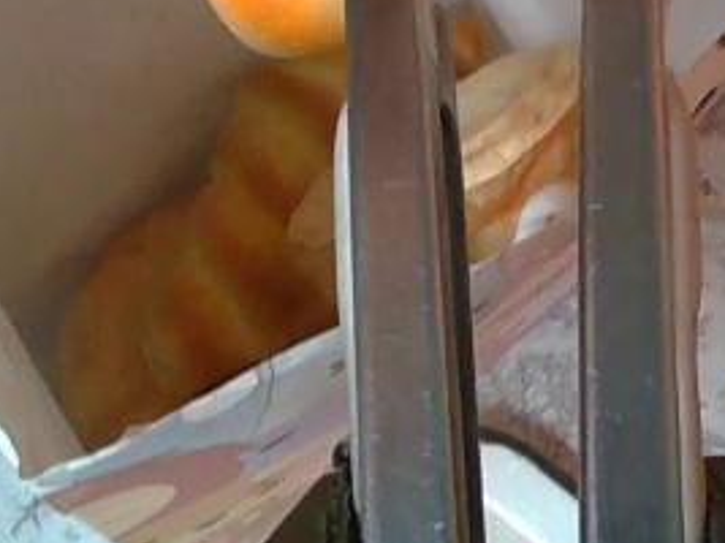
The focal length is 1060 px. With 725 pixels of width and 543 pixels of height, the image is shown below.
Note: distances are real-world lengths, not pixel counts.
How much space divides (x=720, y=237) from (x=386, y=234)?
374 mm

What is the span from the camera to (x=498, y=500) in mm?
378

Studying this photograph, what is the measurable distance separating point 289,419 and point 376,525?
0.081 m

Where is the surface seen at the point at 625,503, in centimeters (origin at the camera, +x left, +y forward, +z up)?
(-1.9, 7.6, -1.7)

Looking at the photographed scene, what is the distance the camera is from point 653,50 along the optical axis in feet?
0.269

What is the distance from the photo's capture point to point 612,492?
0.077 m

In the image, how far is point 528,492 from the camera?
0.377m

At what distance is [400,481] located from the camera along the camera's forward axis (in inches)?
3.14

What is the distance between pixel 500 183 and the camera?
0.774 feet

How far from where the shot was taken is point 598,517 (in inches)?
3.02

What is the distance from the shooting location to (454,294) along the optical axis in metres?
0.083

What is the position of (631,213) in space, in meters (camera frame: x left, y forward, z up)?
(-0.021, 0.080, 0.004)

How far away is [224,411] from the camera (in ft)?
0.450

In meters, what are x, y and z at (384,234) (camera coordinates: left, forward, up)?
(-0.002, 0.083, 0.003)

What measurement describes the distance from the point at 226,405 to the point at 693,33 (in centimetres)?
8.7
